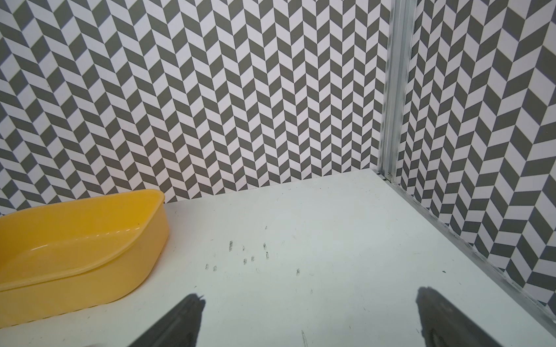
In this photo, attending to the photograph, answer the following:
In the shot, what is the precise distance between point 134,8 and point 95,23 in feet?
0.21

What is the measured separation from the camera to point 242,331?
0.762 ft

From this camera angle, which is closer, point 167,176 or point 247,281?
point 247,281

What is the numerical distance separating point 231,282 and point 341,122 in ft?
1.21

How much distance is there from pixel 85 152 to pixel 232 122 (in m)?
0.27

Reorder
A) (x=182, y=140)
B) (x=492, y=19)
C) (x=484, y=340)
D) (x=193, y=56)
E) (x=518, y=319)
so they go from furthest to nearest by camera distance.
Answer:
(x=182, y=140)
(x=193, y=56)
(x=492, y=19)
(x=518, y=319)
(x=484, y=340)

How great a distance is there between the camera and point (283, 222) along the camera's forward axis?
0.38 metres

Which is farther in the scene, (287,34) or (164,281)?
(287,34)

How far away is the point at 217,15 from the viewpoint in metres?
0.38

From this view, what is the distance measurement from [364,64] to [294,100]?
0.16 metres

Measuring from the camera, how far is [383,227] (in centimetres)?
33.7

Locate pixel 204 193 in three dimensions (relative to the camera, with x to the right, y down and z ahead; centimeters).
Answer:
(-15.7, 4.3, 49.6)

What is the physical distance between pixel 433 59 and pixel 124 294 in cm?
56.0

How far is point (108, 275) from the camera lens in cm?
26.6

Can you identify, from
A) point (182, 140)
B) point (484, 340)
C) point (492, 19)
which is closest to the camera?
point (484, 340)

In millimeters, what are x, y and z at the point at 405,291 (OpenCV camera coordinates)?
(149, 127, 243)

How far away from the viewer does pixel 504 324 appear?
199 mm

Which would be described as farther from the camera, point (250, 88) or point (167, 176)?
point (167, 176)

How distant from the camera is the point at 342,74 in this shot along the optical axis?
442 mm

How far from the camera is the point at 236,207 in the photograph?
1.431 ft

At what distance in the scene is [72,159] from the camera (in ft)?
1.44

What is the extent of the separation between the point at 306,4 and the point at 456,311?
0.45 meters

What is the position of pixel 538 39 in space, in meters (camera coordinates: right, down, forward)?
(0.276, -0.134, 0.208)
